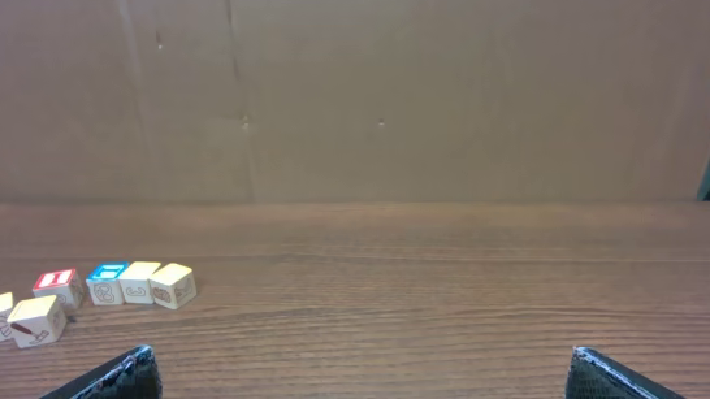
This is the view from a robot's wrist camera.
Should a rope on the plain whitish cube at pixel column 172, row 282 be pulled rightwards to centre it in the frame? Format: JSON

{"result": "yes"}

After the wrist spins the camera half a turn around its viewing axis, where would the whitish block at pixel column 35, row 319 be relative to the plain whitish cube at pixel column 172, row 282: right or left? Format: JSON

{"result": "right"}

